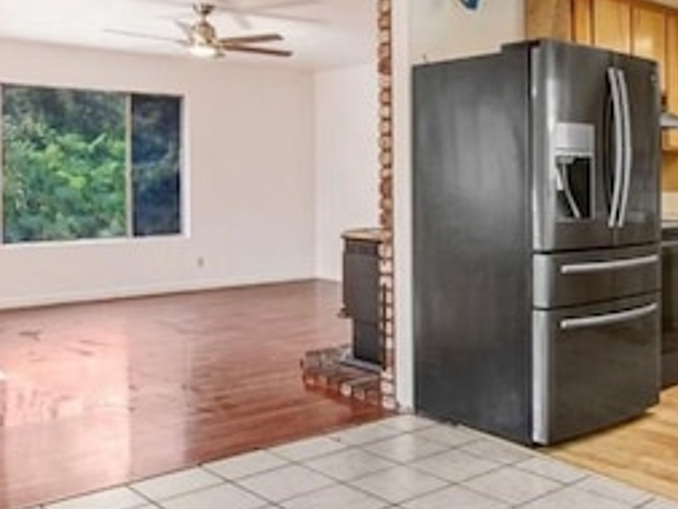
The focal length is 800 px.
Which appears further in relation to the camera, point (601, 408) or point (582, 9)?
point (582, 9)

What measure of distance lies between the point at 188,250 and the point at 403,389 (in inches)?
212

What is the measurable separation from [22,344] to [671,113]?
5.00 metres

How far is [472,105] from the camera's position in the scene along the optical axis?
12.1 feet

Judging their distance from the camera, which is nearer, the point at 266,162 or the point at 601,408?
the point at 601,408

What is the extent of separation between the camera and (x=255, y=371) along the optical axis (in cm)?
529

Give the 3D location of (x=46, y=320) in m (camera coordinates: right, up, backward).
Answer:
(-2.51, -0.55, -7.50)

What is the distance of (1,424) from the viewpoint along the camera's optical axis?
4312mm

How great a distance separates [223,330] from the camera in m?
6.77

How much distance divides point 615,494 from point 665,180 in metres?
3.06

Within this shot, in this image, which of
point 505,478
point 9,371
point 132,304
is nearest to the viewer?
point 505,478

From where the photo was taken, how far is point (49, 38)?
7857mm

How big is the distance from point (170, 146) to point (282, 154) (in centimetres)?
133

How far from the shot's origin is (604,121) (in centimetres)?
356

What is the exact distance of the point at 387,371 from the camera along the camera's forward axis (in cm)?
436

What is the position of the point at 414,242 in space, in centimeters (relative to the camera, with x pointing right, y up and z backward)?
(40, 7, -409)

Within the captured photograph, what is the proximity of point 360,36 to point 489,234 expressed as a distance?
4.28 m

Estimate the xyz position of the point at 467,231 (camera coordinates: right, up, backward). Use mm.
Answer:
(629, 112, -3769)

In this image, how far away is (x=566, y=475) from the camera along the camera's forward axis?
3.21 meters

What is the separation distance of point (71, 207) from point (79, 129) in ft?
2.62

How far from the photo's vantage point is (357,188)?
373 inches

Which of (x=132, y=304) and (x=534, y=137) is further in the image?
(x=132, y=304)

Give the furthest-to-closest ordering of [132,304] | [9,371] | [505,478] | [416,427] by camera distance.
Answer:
1. [132,304]
2. [9,371]
3. [416,427]
4. [505,478]
